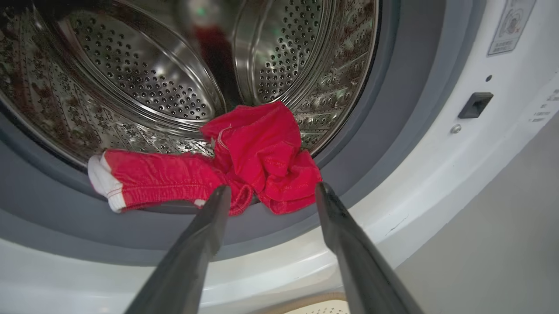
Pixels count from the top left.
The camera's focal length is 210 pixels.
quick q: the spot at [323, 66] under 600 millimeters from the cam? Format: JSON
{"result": true}
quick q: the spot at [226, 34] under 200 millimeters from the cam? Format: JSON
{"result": false}
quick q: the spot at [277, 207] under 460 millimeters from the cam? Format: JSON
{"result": true}
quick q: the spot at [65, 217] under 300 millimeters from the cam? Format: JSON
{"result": true}
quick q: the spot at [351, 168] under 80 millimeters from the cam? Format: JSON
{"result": false}
